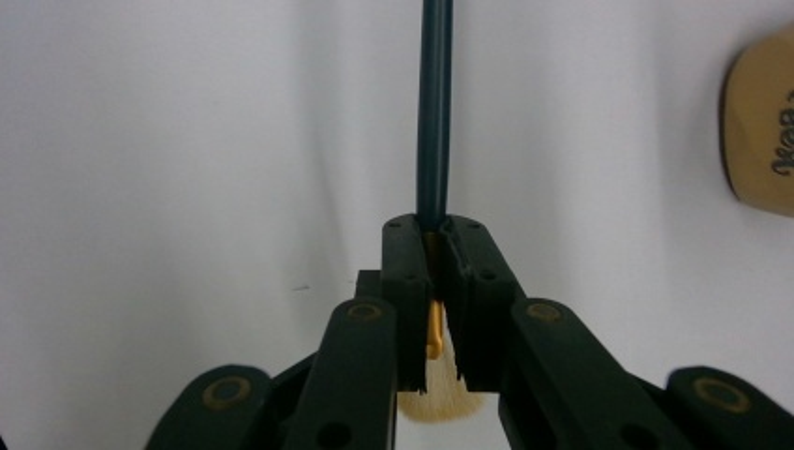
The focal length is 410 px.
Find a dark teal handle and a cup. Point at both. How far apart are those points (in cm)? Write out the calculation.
Dark teal handle: at (433, 113), depth ~ 8.4 cm
Cup: at (763, 132), depth ~ 16.2 cm
Difference across the image ~ 14.0 cm
Depth difference = 16.2 - 8.4 = 7.8 cm
Straight-line distance = sqrt(difference across the image**2 + depth difference**2) = sqrt(14.0**2 + 7.8**2) = 16.0 cm
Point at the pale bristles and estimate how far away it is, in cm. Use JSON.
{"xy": [441, 398], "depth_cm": 9.4}
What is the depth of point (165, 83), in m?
0.139
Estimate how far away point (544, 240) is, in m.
0.179
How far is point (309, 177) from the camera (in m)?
0.155
